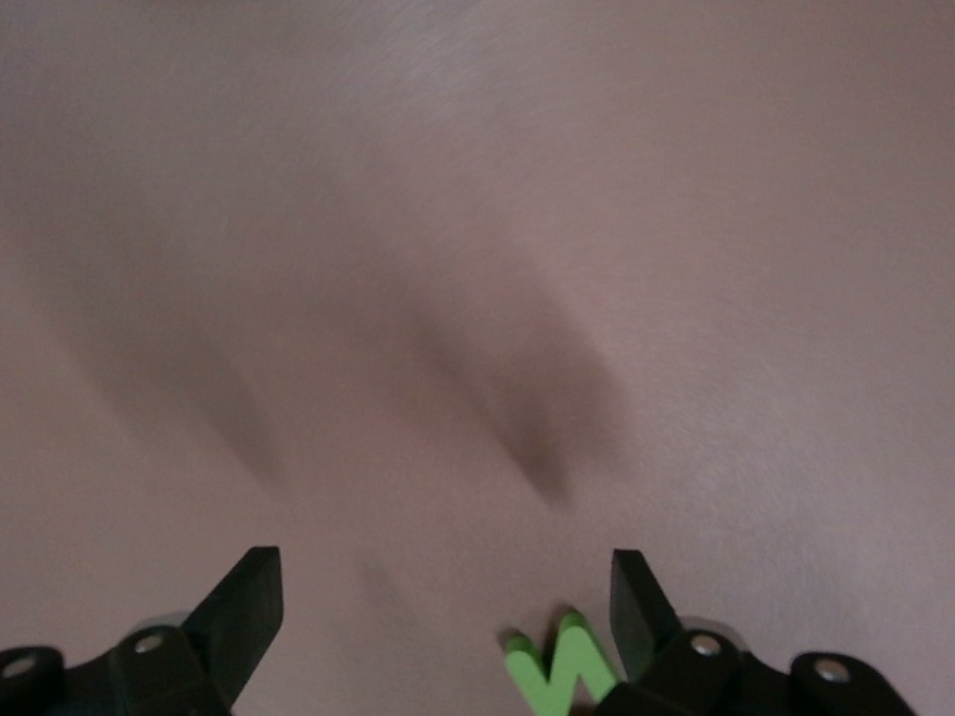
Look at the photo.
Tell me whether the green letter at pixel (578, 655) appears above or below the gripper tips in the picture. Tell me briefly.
The green letter at pixel (578, 655) appears below the gripper tips in the picture.
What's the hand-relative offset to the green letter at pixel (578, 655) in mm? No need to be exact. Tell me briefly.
I'd say 41 mm to the right, 34 mm down and 20 mm forward.
